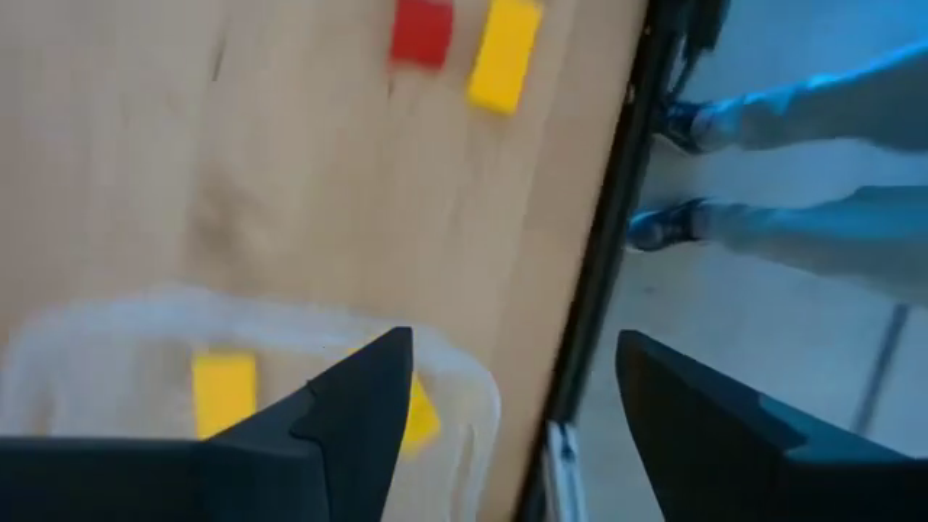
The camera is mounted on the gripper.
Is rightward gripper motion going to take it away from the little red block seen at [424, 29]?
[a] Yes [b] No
[a] Yes
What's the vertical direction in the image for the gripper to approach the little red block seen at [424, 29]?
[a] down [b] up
[b] up
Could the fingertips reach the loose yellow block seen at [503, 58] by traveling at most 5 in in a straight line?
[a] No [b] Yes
[a] No
